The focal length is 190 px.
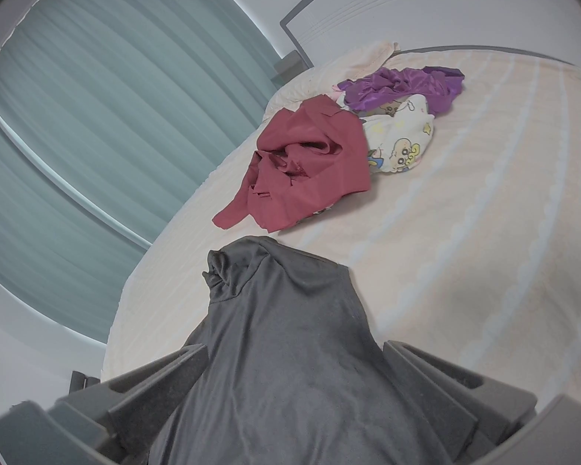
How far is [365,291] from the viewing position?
0.18 m

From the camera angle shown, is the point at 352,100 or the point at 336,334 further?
the point at 352,100

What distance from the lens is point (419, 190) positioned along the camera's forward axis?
207mm

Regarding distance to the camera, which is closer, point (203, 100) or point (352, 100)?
point (352, 100)

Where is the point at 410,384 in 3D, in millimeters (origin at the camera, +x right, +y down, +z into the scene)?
(50, 62, 57)

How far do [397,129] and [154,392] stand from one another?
1.051 ft

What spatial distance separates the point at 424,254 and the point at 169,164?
5.109ft

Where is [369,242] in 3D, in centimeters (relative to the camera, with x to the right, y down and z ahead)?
(9.1, 1.1, 21.0)

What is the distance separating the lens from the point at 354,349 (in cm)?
14.9

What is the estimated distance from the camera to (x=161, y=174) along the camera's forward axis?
123.0 cm

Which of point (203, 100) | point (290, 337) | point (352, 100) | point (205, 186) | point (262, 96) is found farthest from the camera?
point (262, 96)

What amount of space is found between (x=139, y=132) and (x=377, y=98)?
1487 millimetres

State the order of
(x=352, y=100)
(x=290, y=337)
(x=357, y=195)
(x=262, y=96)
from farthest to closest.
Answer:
(x=262, y=96) > (x=352, y=100) > (x=357, y=195) > (x=290, y=337)

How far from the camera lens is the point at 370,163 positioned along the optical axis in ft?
0.80

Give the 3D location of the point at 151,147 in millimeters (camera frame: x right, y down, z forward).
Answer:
(-969, -620, 1117)

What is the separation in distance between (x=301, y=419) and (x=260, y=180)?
1.104 ft

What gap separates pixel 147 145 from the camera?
109.8cm

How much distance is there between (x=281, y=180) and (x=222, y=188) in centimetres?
49.4

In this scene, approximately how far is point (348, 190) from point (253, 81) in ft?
5.08

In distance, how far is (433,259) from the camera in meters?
0.16

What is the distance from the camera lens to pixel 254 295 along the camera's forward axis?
0.25 m

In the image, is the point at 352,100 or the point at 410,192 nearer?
the point at 410,192

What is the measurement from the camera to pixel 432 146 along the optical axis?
23.4 cm
